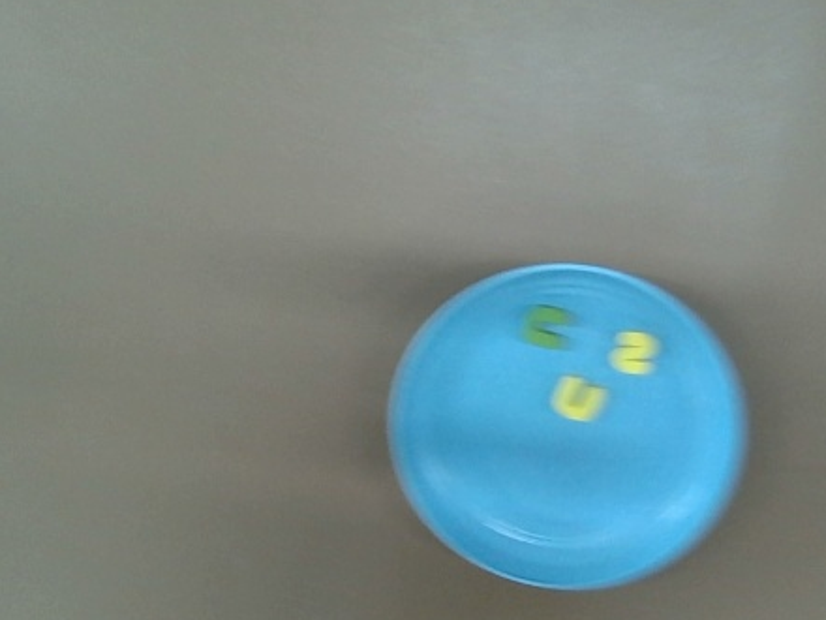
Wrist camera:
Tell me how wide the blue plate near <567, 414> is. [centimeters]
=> Roughly 20.2 centimeters
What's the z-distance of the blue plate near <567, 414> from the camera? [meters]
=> Roughly 0.431 meters
